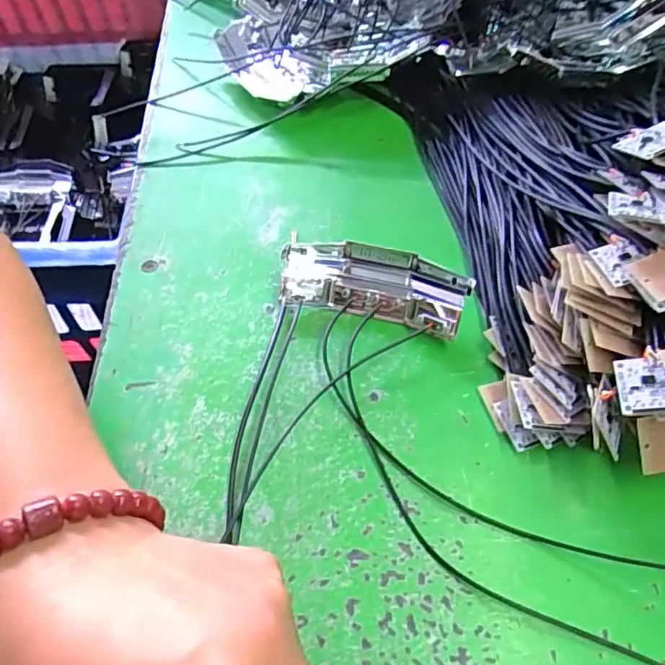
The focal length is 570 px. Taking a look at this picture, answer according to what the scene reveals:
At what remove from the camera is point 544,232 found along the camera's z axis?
33.3 cm

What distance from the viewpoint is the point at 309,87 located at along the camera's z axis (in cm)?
39.4

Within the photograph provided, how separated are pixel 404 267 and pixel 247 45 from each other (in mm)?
237

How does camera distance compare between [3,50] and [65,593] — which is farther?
[3,50]

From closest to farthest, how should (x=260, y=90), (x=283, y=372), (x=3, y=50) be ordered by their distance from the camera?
(x=283, y=372)
(x=260, y=90)
(x=3, y=50)

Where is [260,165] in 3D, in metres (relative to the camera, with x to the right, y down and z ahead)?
(-0.049, -0.112, 0.381)

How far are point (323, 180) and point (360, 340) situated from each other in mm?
129

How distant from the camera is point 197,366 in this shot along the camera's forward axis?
11.49 inches

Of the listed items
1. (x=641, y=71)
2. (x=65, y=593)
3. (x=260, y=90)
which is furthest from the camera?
(x=260, y=90)

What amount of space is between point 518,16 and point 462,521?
34.6 cm

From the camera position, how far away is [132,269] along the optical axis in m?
0.33

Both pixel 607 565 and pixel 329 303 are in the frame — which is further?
pixel 329 303

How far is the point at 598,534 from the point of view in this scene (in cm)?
24.7

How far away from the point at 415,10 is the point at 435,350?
0.28 m

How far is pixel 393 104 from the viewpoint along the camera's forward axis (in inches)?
16.50

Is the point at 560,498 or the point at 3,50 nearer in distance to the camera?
the point at 560,498

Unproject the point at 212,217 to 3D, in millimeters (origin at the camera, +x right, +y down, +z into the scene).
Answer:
(-75, -72, 354)

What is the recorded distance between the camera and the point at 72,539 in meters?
0.17

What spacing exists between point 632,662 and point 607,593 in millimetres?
24

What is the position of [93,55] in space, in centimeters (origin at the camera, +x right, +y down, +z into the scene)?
(-36.4, -42.2, 86.4)

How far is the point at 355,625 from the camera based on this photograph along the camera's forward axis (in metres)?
0.23

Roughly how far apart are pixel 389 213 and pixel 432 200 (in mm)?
29

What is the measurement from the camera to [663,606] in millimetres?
231
